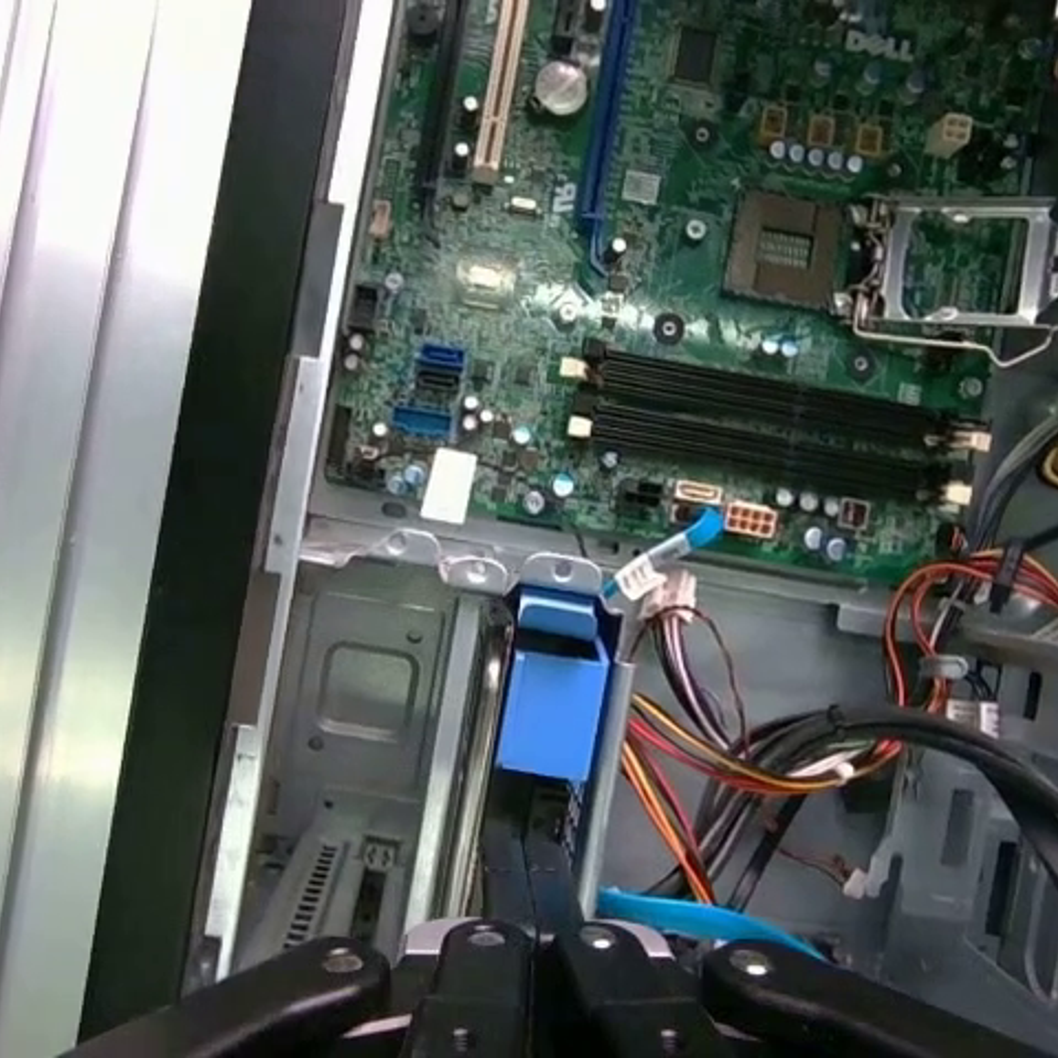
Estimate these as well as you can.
1. What is the depth value of the motherboard at (x=699, y=254) (cm)? No need to be exact. Say it as you would aloud.
thirty-three centimetres
2. Longest side of the blue bracket at (x=558, y=682) — how long (cm)? No need to be exact. Say it as you would aloud.
four centimetres
3. the blue bracket at (x=558, y=682), width
(in cm) No need to be exact. Say it as you would aloud.
two centimetres
4. The motherboard at (x=699, y=254) from the blue bracket at (x=558, y=682), distance (cm)? No need to be exact. Say it as you would aloud.
twenty-one centimetres
5. If I'm looking through this camera, how far away is the blue bracket at (x=558, y=682) (cm)? No need to be exact. Say it as you would aloud.
nineteen centimetres
